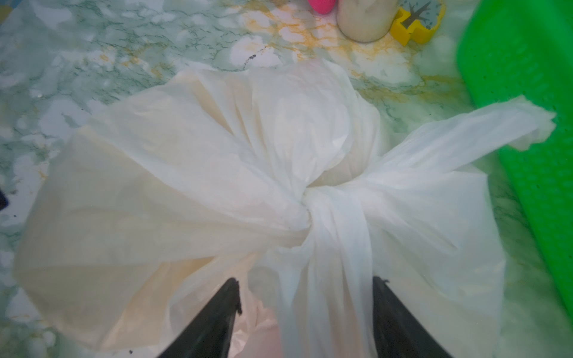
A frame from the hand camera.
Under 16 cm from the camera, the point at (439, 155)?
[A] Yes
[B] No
A
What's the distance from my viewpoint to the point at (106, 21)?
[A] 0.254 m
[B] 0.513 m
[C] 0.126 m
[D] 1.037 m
A
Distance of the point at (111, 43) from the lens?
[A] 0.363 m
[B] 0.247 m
B
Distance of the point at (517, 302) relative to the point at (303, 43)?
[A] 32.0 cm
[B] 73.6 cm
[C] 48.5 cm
A
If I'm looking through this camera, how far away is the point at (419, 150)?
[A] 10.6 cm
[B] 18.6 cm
A
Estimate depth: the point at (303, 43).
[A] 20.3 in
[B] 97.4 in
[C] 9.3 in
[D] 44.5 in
C
